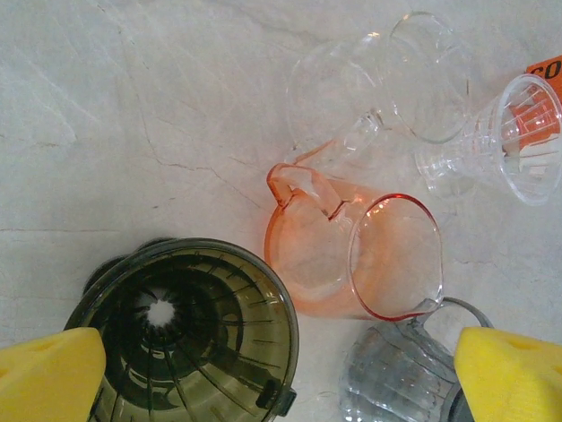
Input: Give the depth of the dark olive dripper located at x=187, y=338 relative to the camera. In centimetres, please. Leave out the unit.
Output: 21.4
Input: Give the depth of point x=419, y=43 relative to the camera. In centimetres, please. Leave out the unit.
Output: 34.1
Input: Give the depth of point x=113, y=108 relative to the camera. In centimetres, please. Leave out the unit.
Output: 21.1
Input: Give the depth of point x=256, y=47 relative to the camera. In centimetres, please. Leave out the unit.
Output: 25.8
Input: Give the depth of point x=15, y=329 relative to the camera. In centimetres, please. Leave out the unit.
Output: 18.6
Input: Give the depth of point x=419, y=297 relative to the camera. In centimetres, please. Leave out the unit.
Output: 22.1
